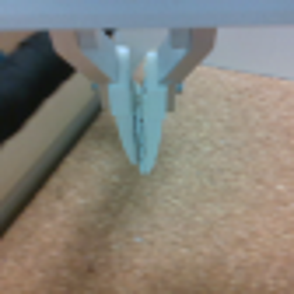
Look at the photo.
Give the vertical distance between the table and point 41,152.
0.018 metres
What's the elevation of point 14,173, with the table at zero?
0.022 metres
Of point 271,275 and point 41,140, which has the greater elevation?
Point 41,140
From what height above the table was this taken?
0.258 metres
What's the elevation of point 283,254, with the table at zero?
0.000 metres
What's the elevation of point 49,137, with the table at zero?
0.022 metres
